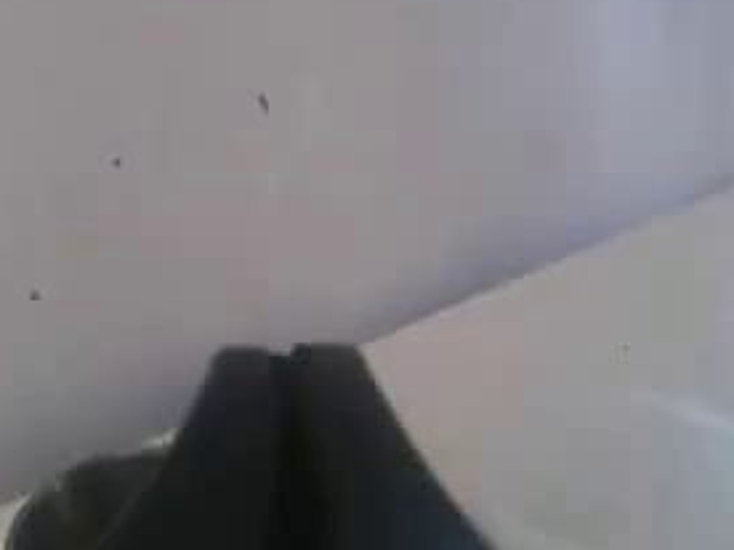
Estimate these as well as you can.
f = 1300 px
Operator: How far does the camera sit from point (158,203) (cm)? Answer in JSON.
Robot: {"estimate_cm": 77.6}
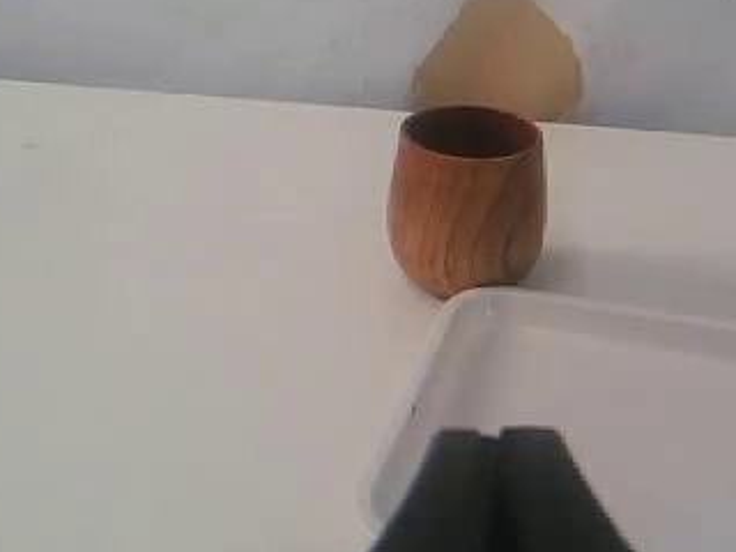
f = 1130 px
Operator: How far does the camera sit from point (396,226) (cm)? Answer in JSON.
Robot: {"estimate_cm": 52.9}
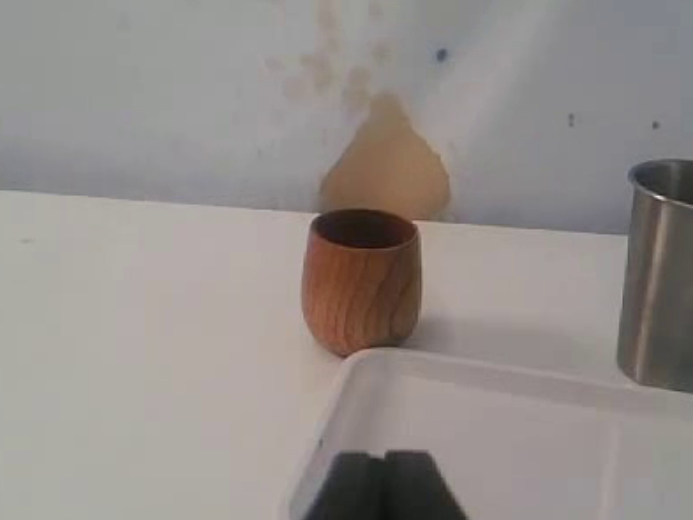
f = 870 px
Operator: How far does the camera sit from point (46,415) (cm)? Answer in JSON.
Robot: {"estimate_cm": 46.6}
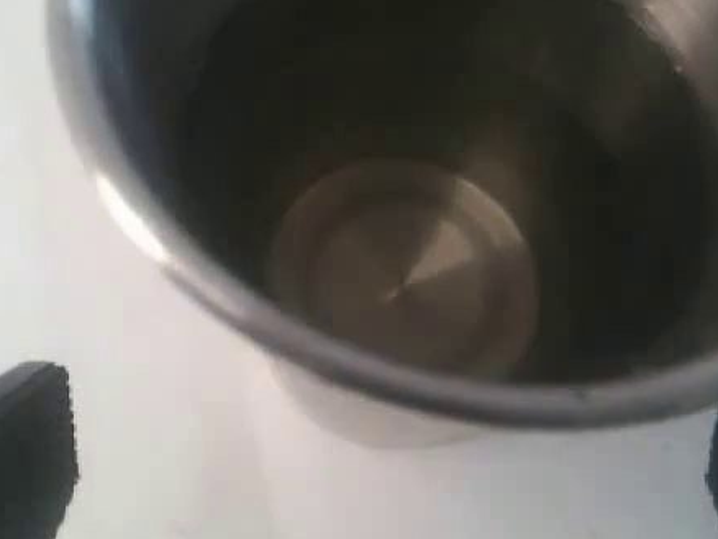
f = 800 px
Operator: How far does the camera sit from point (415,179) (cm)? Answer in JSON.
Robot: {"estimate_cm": 18.7}
